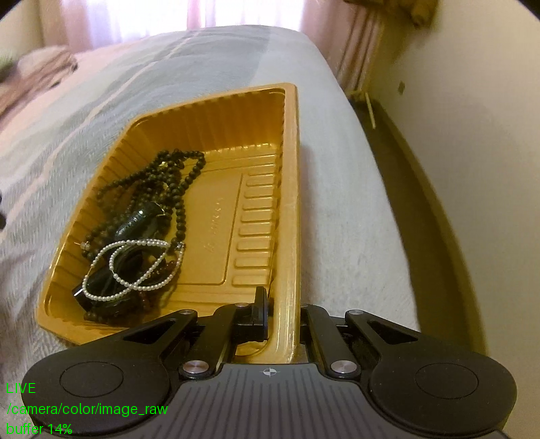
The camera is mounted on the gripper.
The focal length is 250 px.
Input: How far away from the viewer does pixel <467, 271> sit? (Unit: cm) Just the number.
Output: 96.3
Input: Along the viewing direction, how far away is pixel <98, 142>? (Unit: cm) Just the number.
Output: 32.6
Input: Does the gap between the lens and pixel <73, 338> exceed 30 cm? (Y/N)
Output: N
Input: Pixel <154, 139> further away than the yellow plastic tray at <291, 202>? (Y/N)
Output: Y
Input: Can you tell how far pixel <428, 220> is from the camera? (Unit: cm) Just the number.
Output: 124.1
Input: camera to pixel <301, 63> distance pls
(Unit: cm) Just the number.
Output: 57.2
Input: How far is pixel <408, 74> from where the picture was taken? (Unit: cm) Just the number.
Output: 127.6
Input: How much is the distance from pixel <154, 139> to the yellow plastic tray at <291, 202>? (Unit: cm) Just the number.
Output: 22.1
